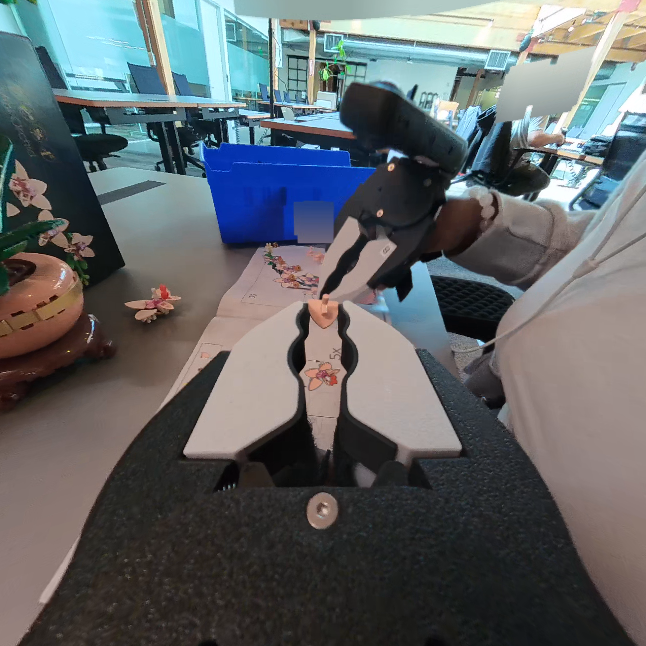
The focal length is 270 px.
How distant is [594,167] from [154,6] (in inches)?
193.91

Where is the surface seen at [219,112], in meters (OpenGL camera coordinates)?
(-1.179, 2.403, -3.090)

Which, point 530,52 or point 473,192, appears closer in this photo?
point 473,192

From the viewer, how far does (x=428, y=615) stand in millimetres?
38

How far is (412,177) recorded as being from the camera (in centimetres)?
22.4

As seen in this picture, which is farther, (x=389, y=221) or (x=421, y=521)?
(x=389, y=221)

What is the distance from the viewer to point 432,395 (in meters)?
0.077

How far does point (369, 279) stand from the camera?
234 millimetres

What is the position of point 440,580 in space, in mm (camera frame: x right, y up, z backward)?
(18, -39, -41)

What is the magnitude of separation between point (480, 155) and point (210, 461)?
3478mm

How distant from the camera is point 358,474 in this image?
163 millimetres

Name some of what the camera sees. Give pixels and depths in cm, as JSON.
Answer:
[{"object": "blue bin", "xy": [272, 188], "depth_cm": 35.3}, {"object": "pink pot", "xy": [35, 307], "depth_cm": 16.0}, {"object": "grey table", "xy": [164, 223], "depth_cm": 44.0}, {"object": "finished orchid flower", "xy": [152, 303], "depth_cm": 25.7}, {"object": "dark set box", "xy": [42, 146], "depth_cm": 22.2}, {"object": "instruction booklet", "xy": [265, 290], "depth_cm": 30.9}]

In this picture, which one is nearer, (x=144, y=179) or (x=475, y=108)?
(x=144, y=179)

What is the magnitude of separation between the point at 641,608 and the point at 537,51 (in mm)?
7810

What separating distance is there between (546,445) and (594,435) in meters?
0.026

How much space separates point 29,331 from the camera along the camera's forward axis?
0.531 ft

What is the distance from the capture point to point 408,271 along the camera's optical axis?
0.839 feet

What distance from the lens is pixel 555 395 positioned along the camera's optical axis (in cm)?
16.9
